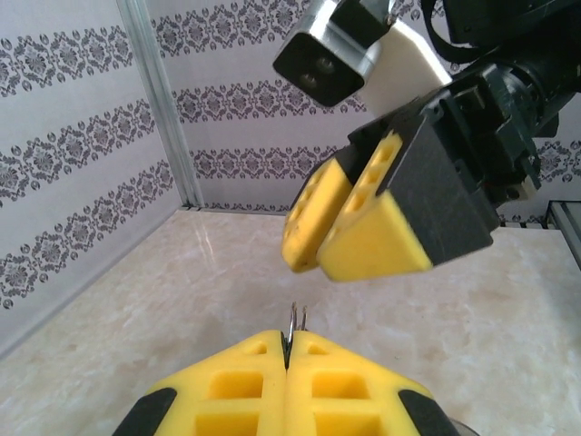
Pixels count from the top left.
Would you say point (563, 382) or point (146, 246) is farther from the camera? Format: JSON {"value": "point (146, 246)"}
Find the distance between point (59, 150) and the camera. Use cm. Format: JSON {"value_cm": 57.5}
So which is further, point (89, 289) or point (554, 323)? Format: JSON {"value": "point (89, 289)"}
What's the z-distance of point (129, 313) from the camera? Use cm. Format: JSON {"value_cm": 51.6}
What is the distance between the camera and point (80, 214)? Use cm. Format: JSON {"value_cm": 61.4}
